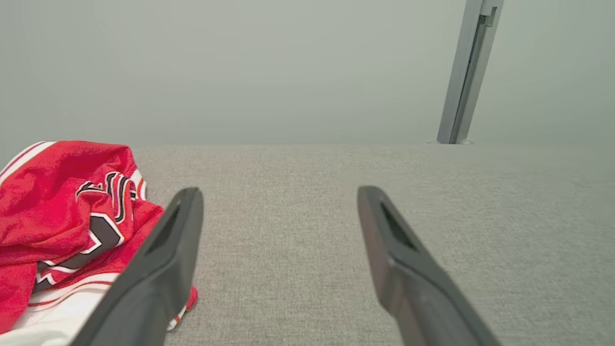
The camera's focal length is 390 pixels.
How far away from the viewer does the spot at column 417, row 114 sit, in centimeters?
79.5 cm
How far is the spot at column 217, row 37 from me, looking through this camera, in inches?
27.5 in
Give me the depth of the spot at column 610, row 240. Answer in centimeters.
32.5 cm
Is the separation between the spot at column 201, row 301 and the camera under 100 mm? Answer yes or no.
no
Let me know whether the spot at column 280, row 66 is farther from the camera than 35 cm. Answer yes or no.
yes
